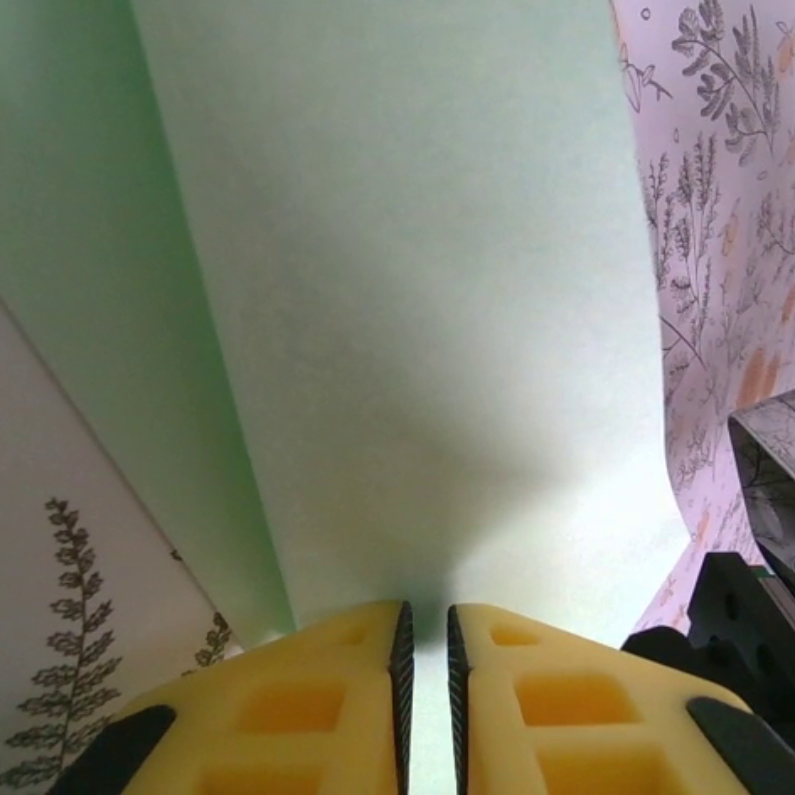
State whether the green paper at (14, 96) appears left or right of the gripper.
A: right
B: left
B
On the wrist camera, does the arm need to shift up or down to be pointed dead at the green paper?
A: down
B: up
B
